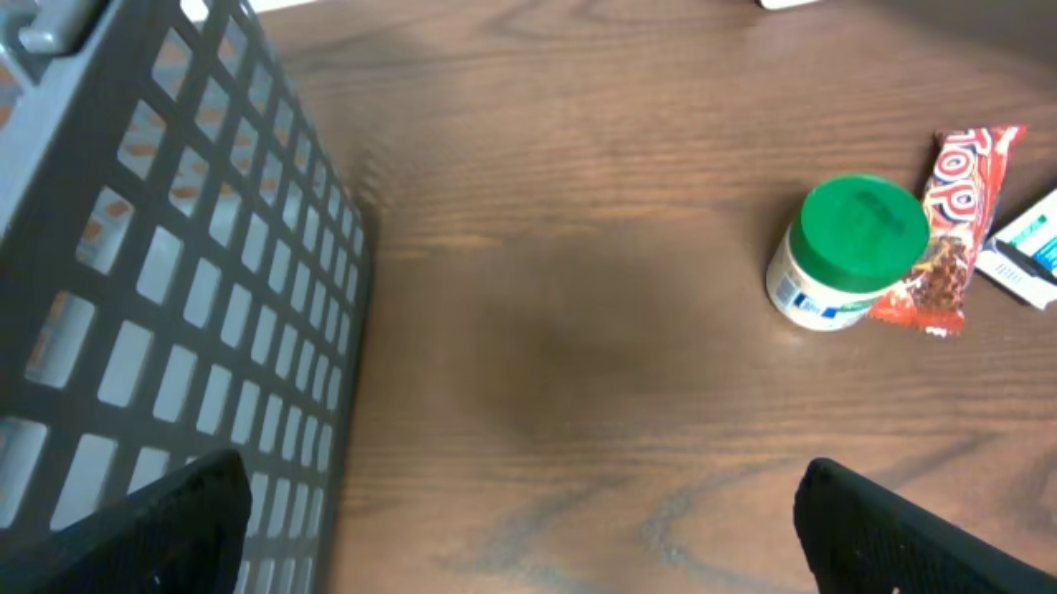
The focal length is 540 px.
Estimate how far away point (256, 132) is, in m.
0.247
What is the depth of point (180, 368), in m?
0.193
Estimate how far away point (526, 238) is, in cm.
41.2
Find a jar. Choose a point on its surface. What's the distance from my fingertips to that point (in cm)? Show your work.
Where the fingertips would meet: pixel (527, 487), depth ≈ 9.5 cm
Jar: pixel (856, 236), depth ≈ 28.7 cm
Forward = object depth − fingertip depth = 28.7 − 9.5 = 19.2 cm
Right of the fingertips ≈ 17.5 cm
Down from the fingertips ≈ -6.6 cm
Total distance = √(forward² + right² + down²) = √(19.2² + 17.5² + (-6.6)²) = 26.8 cm
